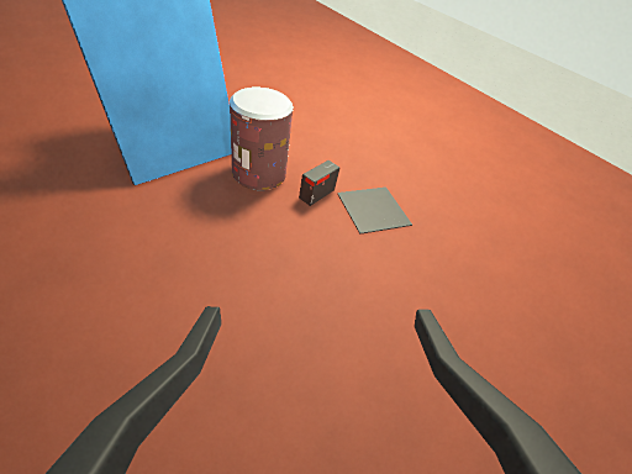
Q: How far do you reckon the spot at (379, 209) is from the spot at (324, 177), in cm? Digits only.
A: 9.1
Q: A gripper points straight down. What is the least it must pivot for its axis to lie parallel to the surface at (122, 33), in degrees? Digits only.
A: 18
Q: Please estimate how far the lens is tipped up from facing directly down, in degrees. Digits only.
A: 43
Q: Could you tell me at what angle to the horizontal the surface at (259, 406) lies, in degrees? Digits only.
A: 0
